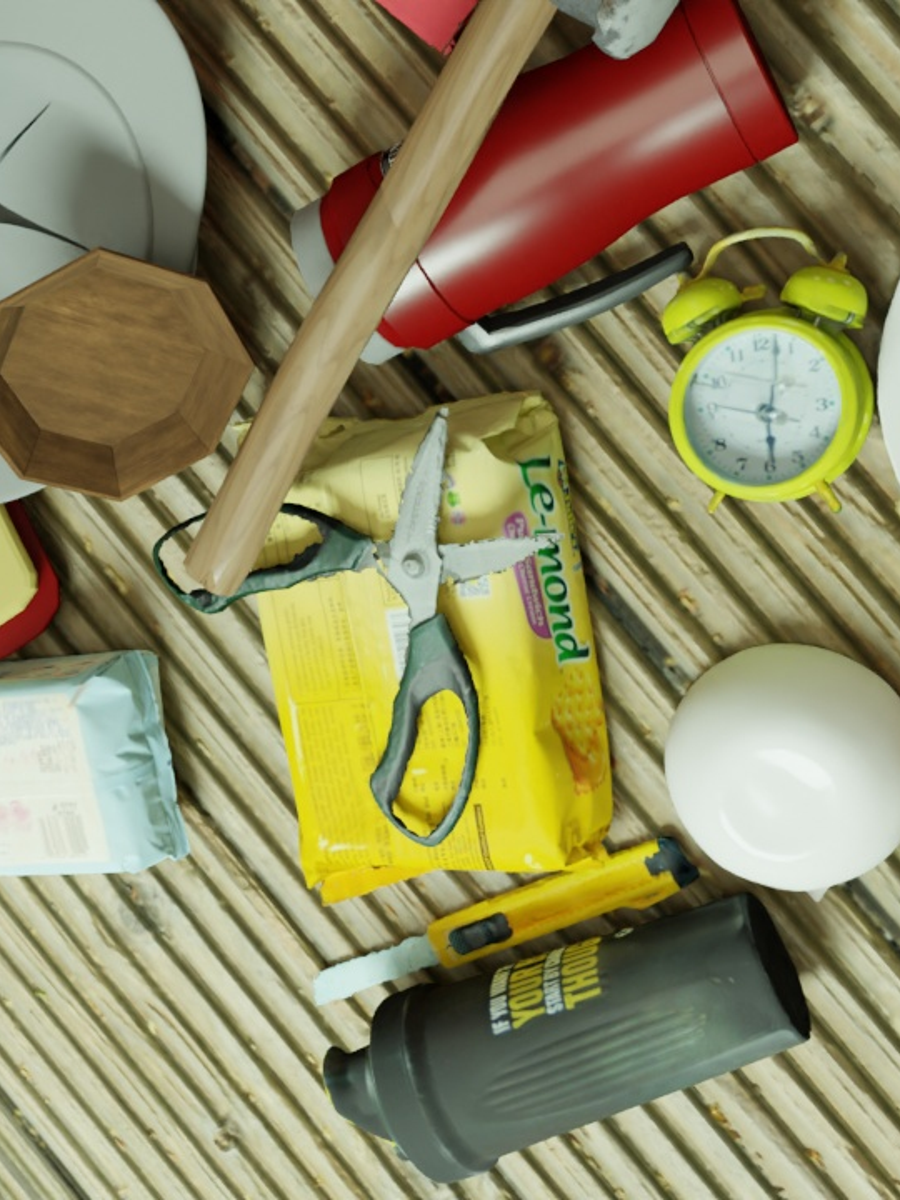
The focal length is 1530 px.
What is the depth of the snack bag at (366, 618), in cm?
72.1
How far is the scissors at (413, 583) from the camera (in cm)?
68.4
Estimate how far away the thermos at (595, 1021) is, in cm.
73.4
